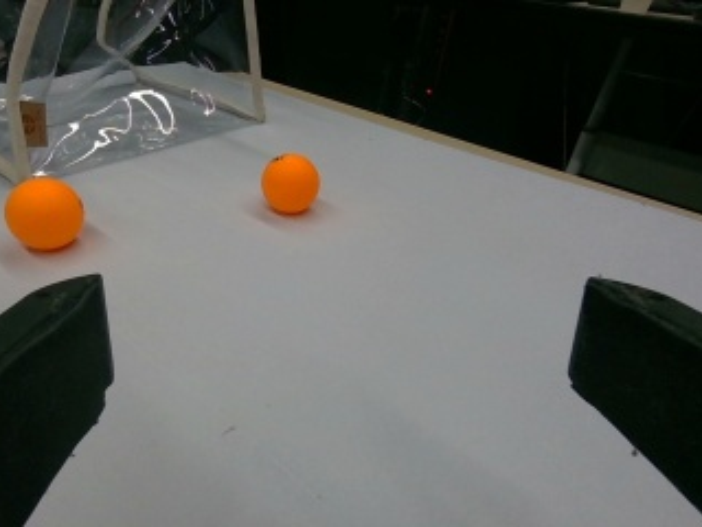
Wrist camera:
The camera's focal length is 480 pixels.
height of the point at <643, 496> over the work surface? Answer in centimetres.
~0.0 cm

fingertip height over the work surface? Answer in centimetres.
~9.1 cm

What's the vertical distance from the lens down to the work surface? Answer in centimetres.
~15.8 cm

